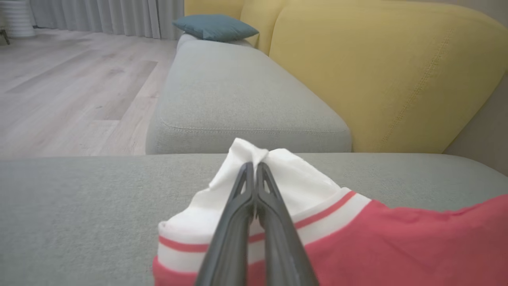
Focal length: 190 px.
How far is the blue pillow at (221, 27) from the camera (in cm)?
142.2
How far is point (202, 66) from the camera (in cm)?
74.0
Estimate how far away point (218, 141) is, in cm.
44.6
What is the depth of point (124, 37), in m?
2.65
